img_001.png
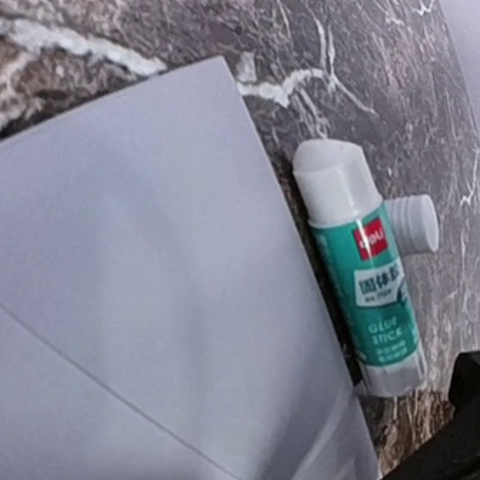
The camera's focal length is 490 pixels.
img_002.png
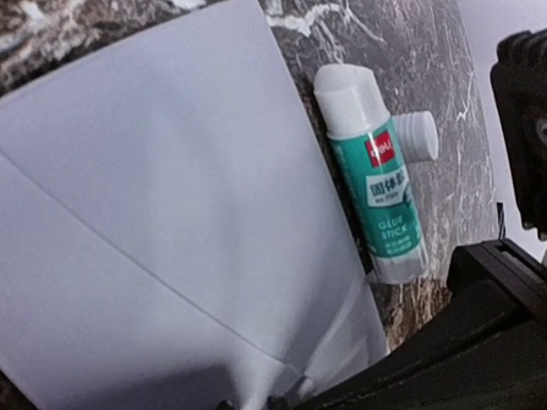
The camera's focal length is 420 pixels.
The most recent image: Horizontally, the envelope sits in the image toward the left.
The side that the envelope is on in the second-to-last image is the left.
